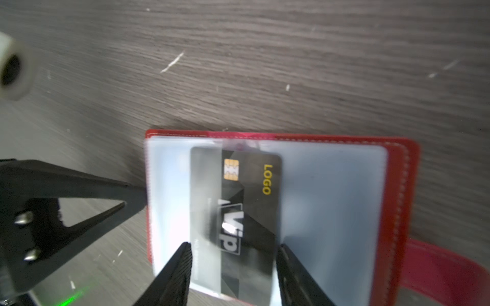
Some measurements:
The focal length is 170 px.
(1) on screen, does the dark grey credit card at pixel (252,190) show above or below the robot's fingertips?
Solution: In the image, the dark grey credit card at pixel (252,190) is above the robot's fingertips.
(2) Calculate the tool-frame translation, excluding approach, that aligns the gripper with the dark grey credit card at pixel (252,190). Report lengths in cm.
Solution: Go 0.7 centimeters to the right and 3.0 centimeters up.
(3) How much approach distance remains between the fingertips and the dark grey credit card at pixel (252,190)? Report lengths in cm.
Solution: About 1.2 centimeters along the axis.
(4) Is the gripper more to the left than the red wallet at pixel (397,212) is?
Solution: Yes.
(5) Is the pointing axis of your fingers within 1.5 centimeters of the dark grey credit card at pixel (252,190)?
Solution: No.
